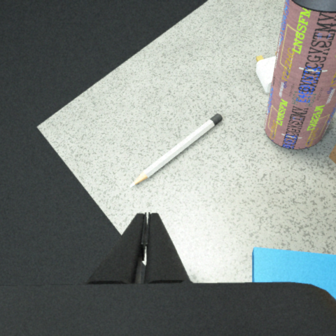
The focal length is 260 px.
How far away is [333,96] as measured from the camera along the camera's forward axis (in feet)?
0.617

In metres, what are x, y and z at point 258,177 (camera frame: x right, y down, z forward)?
(0.082, 0.009, 0.239)

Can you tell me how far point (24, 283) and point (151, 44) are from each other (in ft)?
3.405

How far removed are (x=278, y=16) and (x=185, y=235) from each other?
31.3 cm

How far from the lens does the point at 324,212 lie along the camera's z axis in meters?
0.213

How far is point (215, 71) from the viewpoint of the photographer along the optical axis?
0.321 m

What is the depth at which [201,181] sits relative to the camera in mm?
249

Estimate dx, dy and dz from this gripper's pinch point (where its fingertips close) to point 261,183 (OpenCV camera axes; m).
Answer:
(0.095, -0.018, 0.081)

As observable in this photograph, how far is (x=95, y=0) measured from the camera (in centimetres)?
208.8

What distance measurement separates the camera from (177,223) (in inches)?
9.17

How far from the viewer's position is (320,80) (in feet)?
0.570

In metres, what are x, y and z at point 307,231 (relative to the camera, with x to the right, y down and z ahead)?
(0.110, 0.050, 0.208)

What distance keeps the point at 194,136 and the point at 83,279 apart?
35.49 inches

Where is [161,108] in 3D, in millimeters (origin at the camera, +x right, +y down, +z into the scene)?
(-8, -70, 308)

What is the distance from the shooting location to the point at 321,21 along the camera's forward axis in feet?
0.472

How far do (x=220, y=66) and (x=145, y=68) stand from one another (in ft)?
0.322

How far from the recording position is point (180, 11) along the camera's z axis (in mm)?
1753

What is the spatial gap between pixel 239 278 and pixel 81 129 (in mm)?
238

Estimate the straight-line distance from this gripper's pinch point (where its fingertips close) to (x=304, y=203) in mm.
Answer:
141

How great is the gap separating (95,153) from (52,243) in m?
0.932
